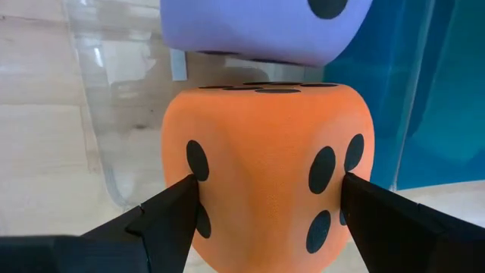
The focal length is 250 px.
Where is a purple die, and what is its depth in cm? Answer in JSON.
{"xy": [258, 30], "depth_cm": 8.2}
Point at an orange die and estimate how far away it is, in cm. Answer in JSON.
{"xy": [265, 182], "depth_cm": 7.3}
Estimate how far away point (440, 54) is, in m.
0.197
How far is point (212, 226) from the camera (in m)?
0.093
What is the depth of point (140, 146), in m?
0.168
